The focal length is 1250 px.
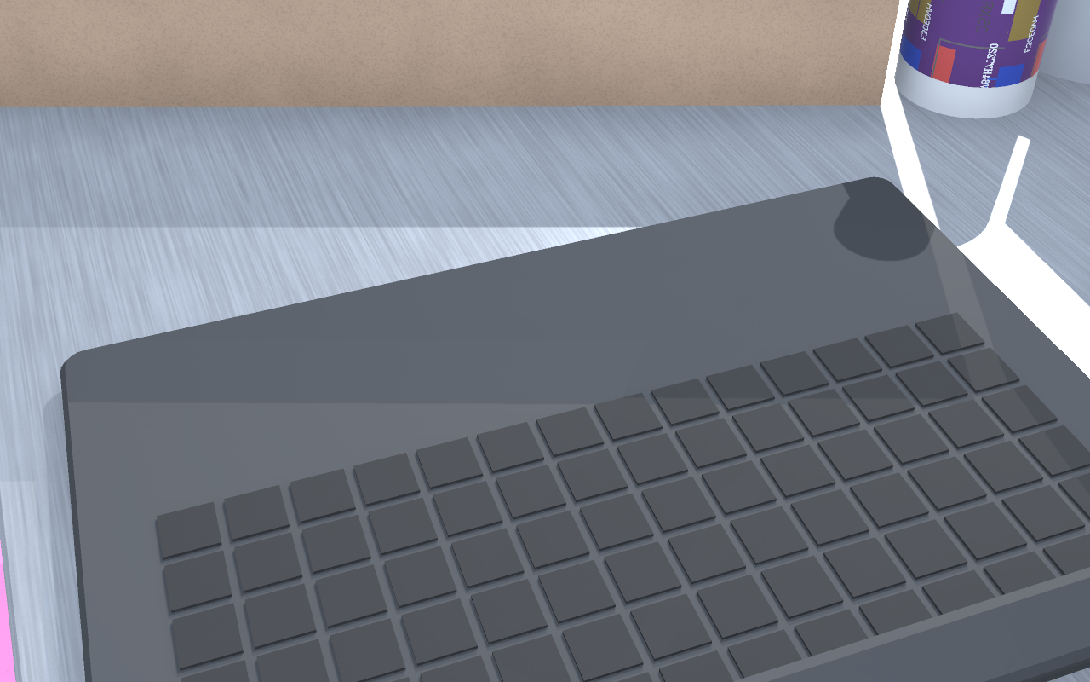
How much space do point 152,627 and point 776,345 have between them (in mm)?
209

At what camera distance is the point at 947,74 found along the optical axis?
0.528 m

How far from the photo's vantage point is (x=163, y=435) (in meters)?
0.381

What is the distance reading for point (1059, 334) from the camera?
42.9 cm

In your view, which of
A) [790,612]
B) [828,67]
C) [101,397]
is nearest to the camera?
[790,612]

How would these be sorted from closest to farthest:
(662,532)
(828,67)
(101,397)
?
(662,532) < (101,397) < (828,67)

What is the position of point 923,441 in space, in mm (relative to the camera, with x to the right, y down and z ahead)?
(113, 30, 373)

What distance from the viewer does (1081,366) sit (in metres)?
0.417

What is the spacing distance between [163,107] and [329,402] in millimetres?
227

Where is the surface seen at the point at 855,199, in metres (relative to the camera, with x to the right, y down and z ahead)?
(0.117, -0.053, 0.471)

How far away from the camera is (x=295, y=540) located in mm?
348

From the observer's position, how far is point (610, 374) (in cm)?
39.9

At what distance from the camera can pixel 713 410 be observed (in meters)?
0.384

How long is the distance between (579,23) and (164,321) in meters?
0.212

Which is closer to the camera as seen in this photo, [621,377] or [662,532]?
[662,532]

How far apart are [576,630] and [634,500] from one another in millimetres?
48

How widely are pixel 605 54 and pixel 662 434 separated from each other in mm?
217

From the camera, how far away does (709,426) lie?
379 millimetres

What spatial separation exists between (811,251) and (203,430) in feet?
0.717

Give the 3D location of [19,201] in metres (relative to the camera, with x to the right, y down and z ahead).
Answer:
(-0.210, -0.056, 0.499)

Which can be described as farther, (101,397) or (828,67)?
(828,67)

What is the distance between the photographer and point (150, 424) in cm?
38.4

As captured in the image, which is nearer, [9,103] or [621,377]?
[621,377]
